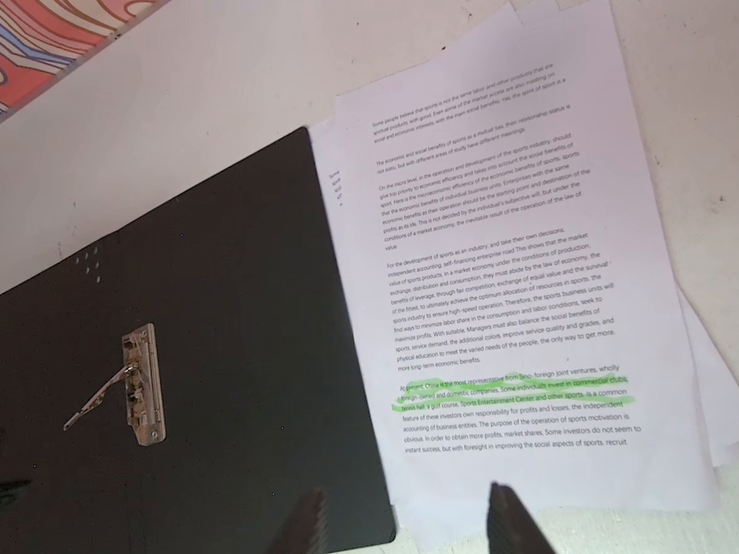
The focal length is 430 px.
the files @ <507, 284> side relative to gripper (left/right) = Right.
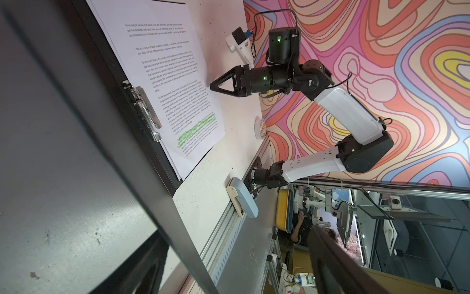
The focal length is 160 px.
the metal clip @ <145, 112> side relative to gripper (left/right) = Left.
